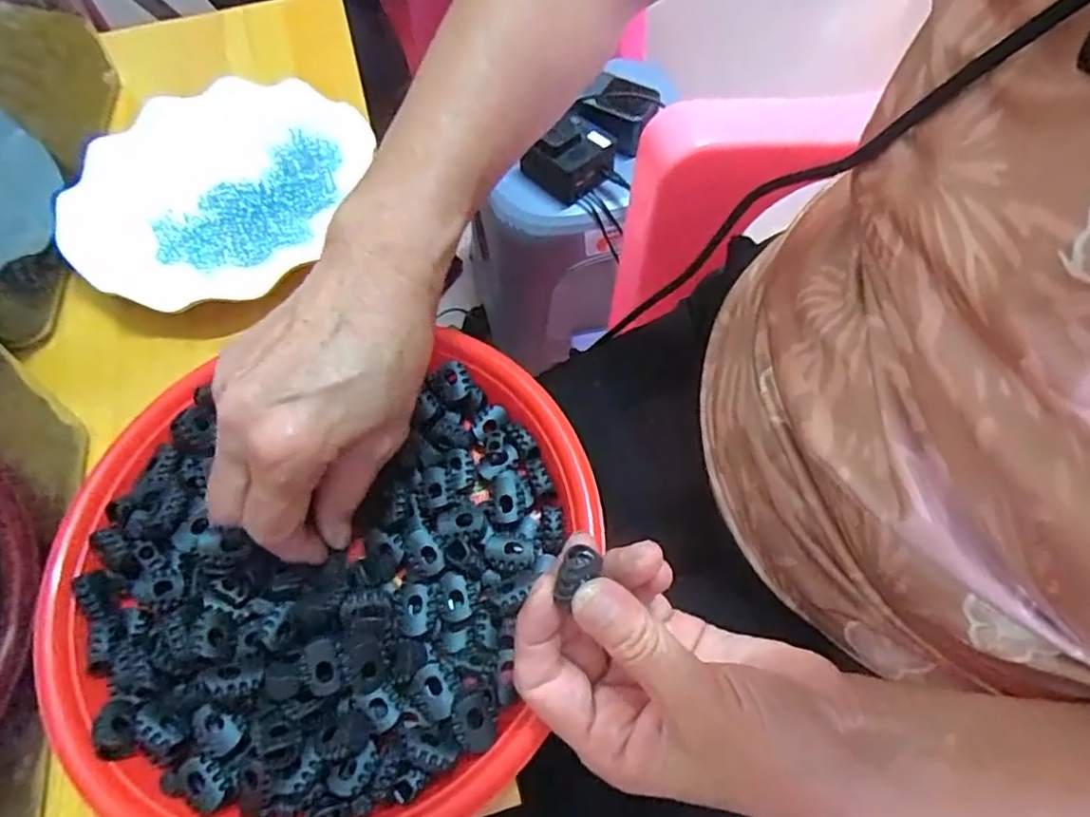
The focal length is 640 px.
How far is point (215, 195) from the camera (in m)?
0.391
